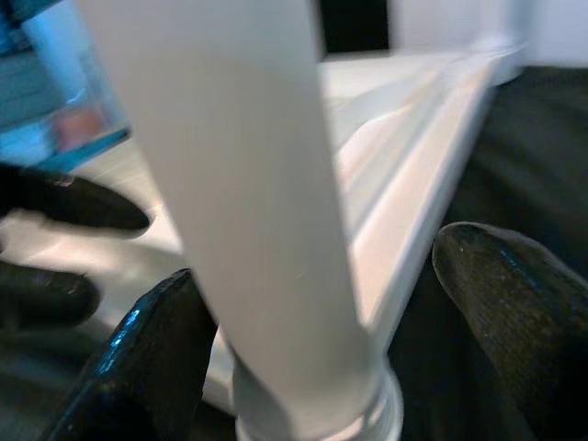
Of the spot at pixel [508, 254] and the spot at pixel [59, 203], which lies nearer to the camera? spot at pixel [508, 254]
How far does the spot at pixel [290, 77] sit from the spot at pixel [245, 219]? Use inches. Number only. 1.0
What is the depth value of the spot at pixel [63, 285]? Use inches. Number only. 5.2
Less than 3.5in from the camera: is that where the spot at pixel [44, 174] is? nope
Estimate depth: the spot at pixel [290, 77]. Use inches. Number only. 2.3
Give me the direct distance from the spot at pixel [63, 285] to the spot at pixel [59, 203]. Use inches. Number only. 1.9
